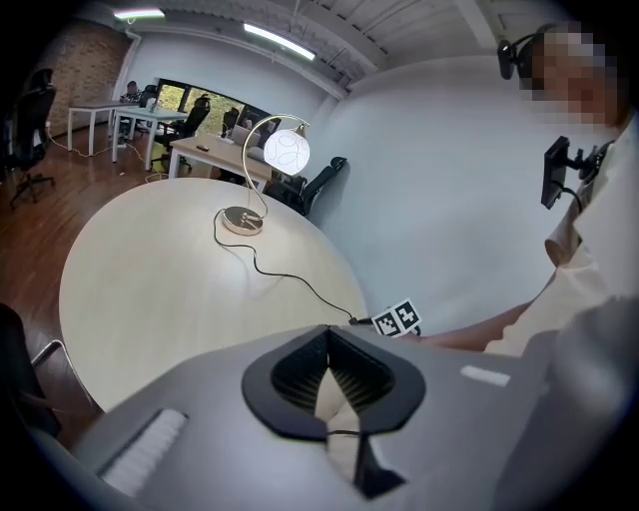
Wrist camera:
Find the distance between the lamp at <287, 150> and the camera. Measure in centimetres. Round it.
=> The depth is 35 centimetres.
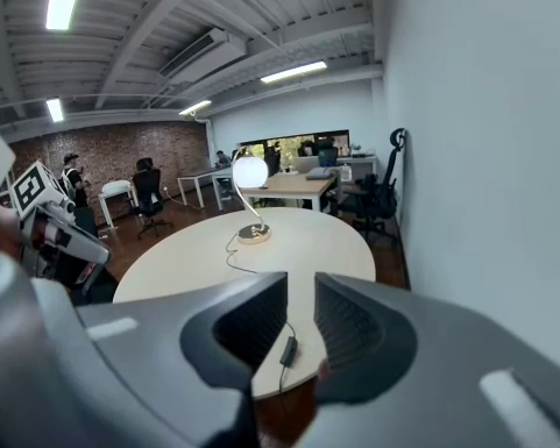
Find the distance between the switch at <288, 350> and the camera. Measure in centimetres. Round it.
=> The depth is 32 centimetres.
